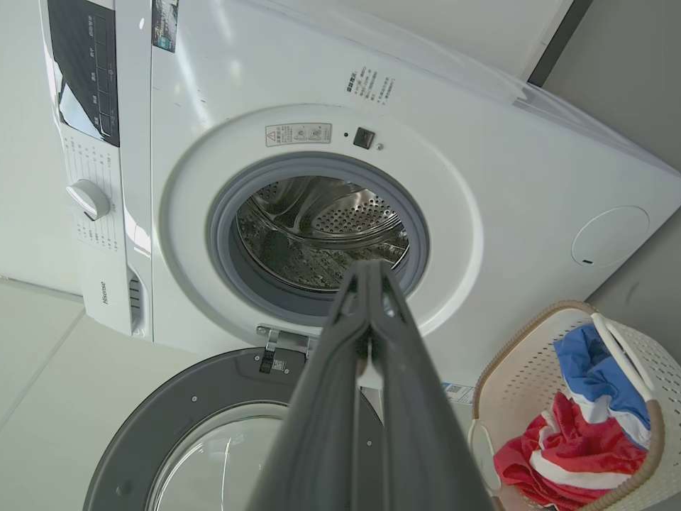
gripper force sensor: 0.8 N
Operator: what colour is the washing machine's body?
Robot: The washing machine's body is white.
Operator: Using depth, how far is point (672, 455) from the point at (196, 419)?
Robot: 61.6 centimeters.
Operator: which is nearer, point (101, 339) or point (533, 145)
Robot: Point (533, 145).
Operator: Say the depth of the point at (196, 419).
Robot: 56.7 centimeters.
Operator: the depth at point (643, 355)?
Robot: 38.0 centimeters.
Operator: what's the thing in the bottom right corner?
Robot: A laundry basket with clothes
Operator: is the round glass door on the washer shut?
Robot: No, it's open
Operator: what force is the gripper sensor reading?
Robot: The gripper force sensor reads 0.8 N.
